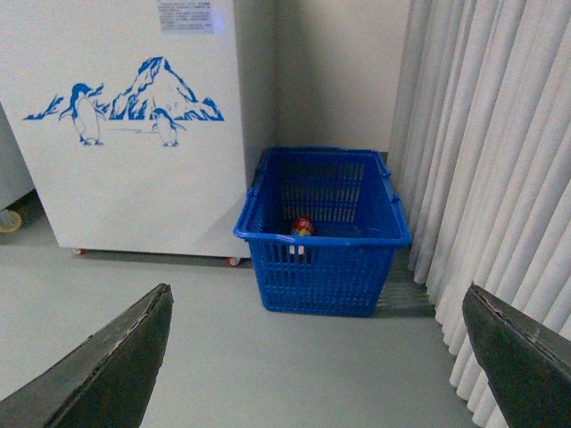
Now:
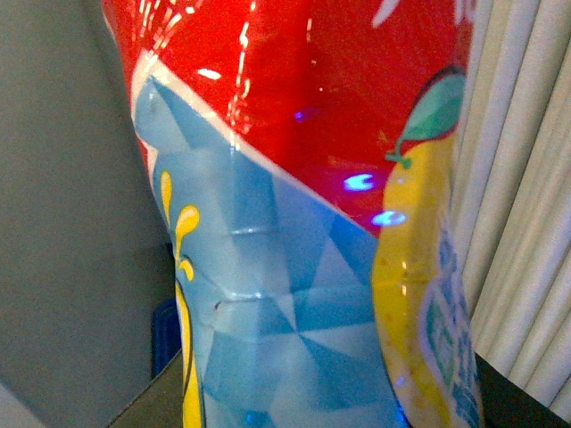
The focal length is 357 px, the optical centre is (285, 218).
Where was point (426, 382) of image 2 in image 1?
moved
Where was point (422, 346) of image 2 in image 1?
moved
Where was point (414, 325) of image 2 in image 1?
moved
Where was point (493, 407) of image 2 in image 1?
on the gripper
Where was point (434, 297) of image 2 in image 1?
moved
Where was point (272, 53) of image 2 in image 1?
out of view
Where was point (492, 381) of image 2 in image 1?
on the gripper
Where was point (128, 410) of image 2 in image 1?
on the gripper
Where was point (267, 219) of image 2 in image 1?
out of view
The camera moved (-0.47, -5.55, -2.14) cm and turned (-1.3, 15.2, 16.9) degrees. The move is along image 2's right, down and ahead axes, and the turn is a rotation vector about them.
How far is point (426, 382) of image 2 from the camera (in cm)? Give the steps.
Match in image 1: it moved, so can't triangulate
Depth ~ 7.6 cm
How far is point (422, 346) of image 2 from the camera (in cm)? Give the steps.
Match in image 1: it moved, so can't triangulate
Depth ~ 7.5 cm
